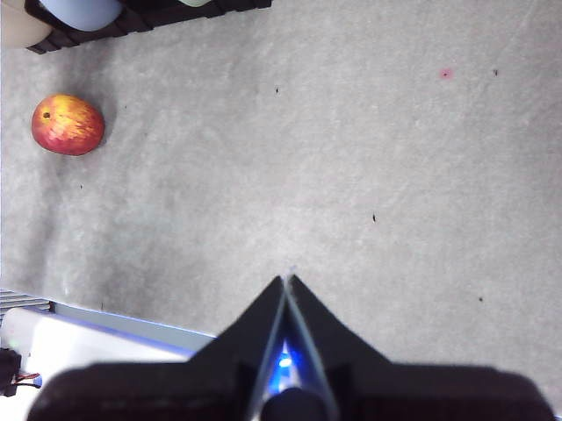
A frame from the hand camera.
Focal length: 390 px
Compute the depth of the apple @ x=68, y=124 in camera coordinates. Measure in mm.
463 millimeters

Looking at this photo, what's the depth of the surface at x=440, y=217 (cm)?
32.5 centimeters

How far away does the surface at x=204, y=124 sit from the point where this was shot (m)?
0.442 meters

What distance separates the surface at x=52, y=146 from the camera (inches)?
18.6 inches

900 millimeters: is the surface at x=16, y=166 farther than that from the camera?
nope

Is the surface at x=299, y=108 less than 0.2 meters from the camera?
nope

